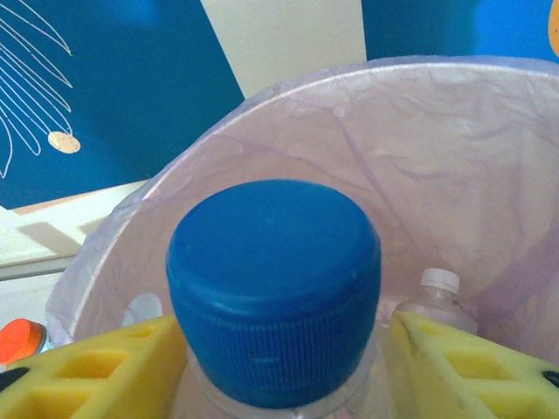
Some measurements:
I need to know whether the blue-capped bottle at pixel (273,288) is less than 2.3 in from the hand's fingertips.
Yes

